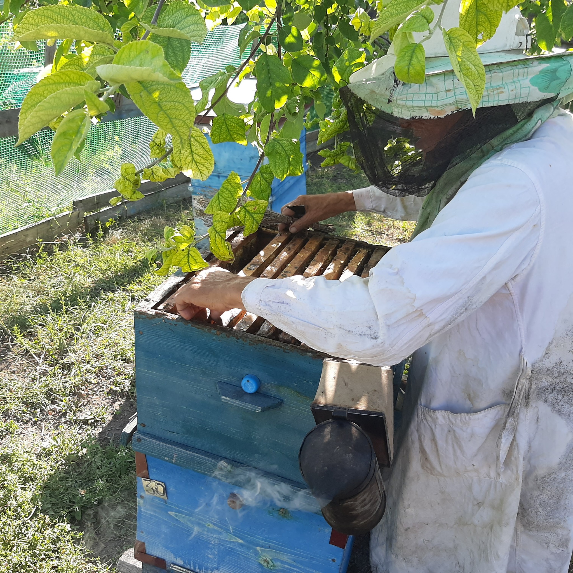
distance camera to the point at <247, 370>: 138 cm.
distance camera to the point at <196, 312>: 141 cm.
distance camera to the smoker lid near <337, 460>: 120 cm.
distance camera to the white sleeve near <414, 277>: 115 cm.
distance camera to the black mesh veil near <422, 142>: 131 cm.
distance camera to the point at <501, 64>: 119 cm.
